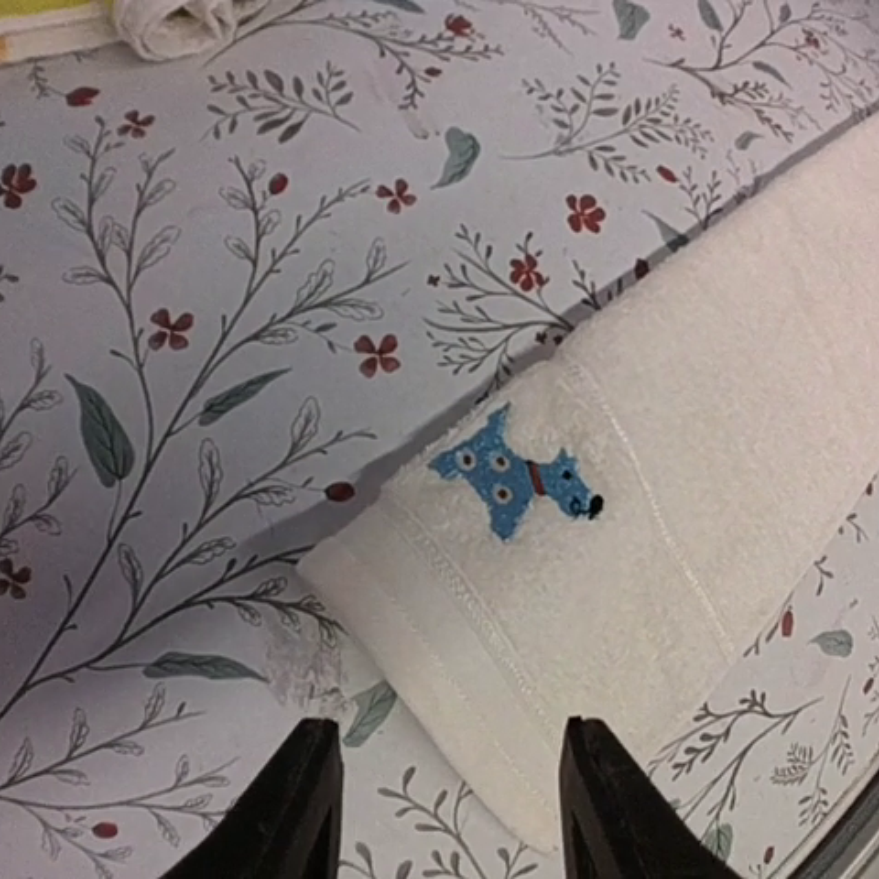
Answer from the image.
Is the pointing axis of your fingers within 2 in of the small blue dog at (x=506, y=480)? Yes
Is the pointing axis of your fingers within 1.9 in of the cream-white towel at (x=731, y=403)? No
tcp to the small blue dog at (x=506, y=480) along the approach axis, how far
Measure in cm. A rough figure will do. 10
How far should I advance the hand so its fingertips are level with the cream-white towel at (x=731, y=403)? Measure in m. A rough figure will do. 0.14
